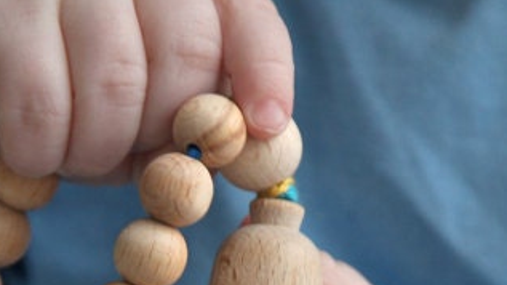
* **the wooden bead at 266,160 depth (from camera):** 32 cm.
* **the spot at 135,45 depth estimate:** 32 cm.
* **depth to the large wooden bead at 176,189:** 31 cm.
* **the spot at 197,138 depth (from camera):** 31 cm.
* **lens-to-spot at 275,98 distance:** 31 cm.
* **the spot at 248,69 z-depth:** 32 cm.
